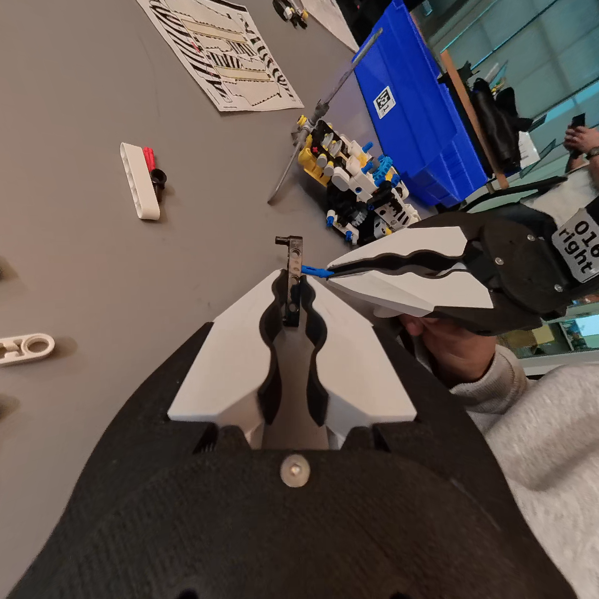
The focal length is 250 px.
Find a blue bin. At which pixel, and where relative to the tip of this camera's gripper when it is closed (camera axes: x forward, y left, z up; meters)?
(411, 107), offset (0.236, -0.174, 0.283)

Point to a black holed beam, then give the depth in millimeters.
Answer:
[294, 259], 150 millimeters

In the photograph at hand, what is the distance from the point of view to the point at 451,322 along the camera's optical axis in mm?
193

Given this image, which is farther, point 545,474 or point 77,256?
point 545,474

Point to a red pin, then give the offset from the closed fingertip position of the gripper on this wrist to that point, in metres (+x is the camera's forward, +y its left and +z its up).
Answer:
(149, 158), offset (-0.022, 0.078, 0.059)

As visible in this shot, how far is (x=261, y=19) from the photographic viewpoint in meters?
0.28

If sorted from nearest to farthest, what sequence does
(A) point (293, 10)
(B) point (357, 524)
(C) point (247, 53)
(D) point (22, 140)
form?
(B) point (357, 524)
(D) point (22, 140)
(C) point (247, 53)
(A) point (293, 10)

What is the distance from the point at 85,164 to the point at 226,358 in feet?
0.37

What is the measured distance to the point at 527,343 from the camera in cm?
405.7

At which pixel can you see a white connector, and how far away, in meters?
[27, 348], 0.079 meters

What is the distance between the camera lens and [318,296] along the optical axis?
11.2cm

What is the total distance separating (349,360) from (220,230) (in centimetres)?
11.4

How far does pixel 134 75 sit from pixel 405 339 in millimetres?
295

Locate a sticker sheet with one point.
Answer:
(220, 55)

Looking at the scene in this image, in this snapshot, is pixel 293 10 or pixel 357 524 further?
pixel 293 10

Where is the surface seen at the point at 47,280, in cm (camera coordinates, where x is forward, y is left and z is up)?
(9.3, 9.3, 0.7)

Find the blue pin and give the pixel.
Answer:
(313, 269)

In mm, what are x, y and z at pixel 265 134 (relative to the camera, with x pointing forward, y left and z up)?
(215, 29, 141)

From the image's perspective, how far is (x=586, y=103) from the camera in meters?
4.47

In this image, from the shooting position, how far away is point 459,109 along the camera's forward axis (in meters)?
1.34

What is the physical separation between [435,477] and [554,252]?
21.0 cm

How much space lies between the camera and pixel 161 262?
0.401 feet

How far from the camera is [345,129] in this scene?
1.143ft
